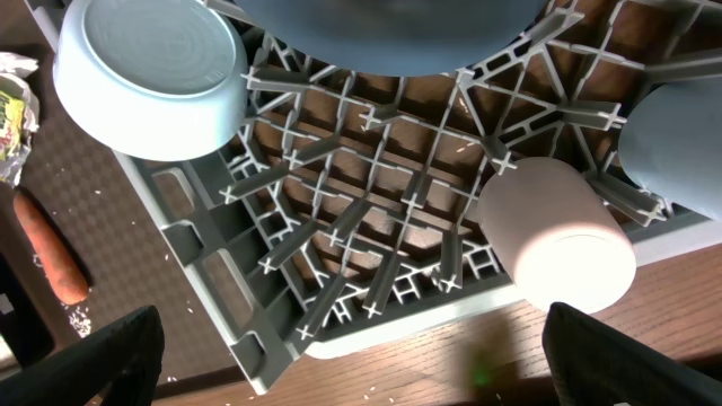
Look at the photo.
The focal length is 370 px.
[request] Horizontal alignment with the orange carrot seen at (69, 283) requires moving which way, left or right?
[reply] left
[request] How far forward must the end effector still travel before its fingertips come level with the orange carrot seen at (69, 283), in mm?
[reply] 249 mm
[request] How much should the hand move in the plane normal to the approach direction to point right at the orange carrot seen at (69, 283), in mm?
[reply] 318 mm left, 176 mm down
